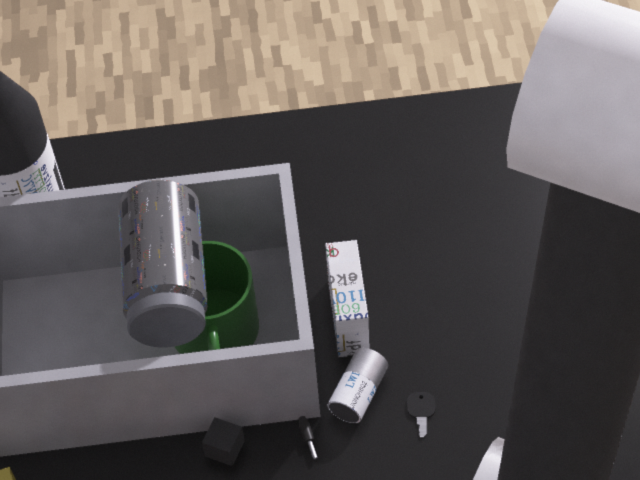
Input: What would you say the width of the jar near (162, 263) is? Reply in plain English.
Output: About 0.07 m.
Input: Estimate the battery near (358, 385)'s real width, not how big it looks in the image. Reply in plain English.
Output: 0.03 m or so.
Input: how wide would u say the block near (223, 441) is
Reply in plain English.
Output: About 0.03 m, judging by the image.
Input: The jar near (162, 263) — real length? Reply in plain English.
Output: close to 0.15 m
